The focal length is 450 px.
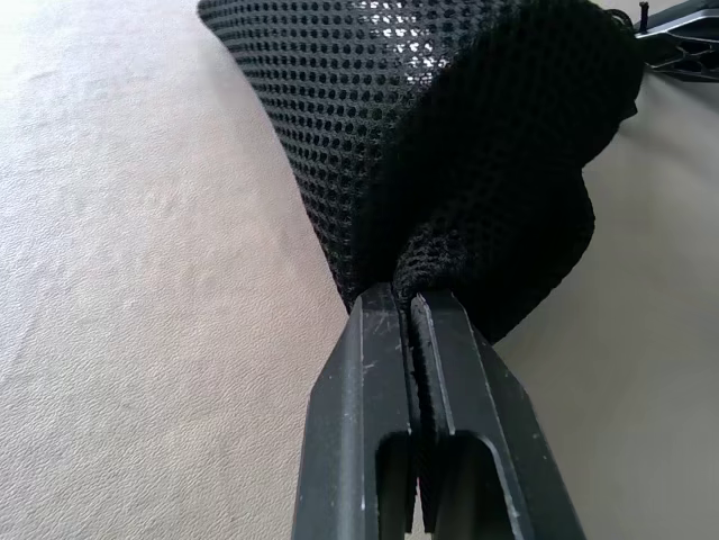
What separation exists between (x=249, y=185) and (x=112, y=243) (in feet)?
0.149

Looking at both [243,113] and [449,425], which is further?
[243,113]

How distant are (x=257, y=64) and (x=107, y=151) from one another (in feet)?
0.197

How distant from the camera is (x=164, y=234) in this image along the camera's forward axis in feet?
0.437

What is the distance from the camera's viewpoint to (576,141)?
0.106 m

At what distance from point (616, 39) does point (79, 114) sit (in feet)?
0.548

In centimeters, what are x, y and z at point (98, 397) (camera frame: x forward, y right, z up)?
(10.7, -6.4, -3.1)

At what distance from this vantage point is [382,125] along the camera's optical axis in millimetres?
92

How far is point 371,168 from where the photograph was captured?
93 mm

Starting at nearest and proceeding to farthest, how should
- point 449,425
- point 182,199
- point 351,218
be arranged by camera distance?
point 449,425
point 351,218
point 182,199

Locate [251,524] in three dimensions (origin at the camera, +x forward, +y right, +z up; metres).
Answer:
(0.099, -0.025, -0.057)

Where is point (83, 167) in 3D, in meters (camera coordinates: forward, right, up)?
(0.142, -0.090, 0.034)

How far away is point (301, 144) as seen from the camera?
0.112 metres

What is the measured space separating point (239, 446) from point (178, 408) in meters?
0.018

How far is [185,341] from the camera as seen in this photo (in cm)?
11.7

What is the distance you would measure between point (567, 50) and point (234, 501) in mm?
126

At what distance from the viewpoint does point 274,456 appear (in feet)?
0.349

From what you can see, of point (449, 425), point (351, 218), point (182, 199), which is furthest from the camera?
point (182, 199)

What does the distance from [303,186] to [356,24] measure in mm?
40

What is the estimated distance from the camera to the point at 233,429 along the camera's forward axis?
0.108 m

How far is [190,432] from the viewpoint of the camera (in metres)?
0.106

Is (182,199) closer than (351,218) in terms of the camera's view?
No
